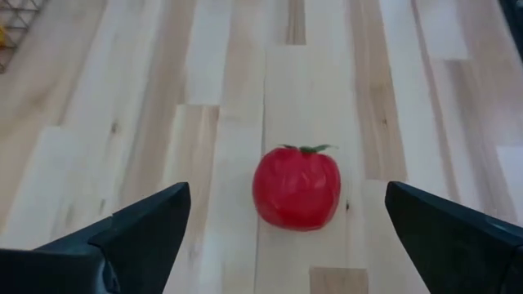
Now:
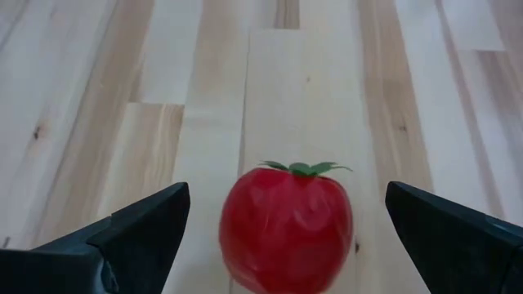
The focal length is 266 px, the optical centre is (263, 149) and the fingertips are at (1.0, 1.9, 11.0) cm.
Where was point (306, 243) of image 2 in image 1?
[309, 194]
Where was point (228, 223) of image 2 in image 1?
[258, 181]
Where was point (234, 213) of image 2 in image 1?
[262, 175]
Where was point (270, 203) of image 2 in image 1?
[286, 169]
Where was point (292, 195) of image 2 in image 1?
[300, 164]
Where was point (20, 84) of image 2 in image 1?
[98, 93]
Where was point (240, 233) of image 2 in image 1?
[267, 188]
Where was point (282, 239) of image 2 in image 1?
[293, 191]
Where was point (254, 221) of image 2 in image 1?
[276, 180]
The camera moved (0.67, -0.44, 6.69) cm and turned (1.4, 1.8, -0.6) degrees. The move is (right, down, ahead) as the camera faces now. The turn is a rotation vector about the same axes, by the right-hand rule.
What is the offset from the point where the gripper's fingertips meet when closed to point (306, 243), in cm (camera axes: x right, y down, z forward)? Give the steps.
Match in image 1: (309, 194)
Lens distortion: small
Corrected for the turn = (309, 194) rotated by (-1.4, -1.8, 0.6) degrees = (300, 201)
Shift in y = 201 - 243 = -42 px
Pixels from centre = 201 - 149 = 52 px
Depth = (focal length * move down - pixels from centre * move ahead) / shift = (266 * (-0.44) - 52 * 6.69) / (-42) = (-117.04 - 347.88) / (-42) = -464.92 / (-42) = 11.1 cm
Right of the camera = (x - centre x) * depth / focal length = (306 - 263) * 11.1 / 266 = 1.8 cm
Down from the camera = (y - centre y) * depth / focal length = (243 - 149) * 11.1 / 266 = 3.9 cm
From the fingertips = (right, down, depth) - fingertips = (1.8, 3.9, 11.1) - (1.0, 1.9, 11.0) = (0.8, 2.0, 0.1) cm
Would the fingertips close on that exact spot? no
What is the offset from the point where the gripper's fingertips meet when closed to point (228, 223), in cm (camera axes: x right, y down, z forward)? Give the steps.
Match in image 1: (258, 181)
Lens distortion: small
Corrected for the turn = (258, 181) rotated by (-1.4, -1.8, 0.6) degrees = (249, 188)
Shift in y = 188 - 223 = -35 px
Pixels from centre = 188 - 149 = 39 px
Depth = (focal length * move down - pixels from centre * move ahead) / shift = (266 * (-0.44) - 39 * 6.69) / (-35) = (-117.04 - 260.91) / (-35) = -377.95 / (-35) = 10.8 cm
Right of the camera = (x - centre x) * depth / focal length = (228 - 263) * 10.8 / 266 = -1.4 cm
Down from the camera = (y - centre y) * depth / focal length = (223 - 149) * 10.8 / 266 = 3.0 cm
From the fingertips = (right, down, depth) - fingertips = (-1.4, 3.0, 10.8) - (1.0, 1.9, 11.0) = (-2.4, 1.1, -0.2) cm
Would the fingertips close on that exact spot? maybe
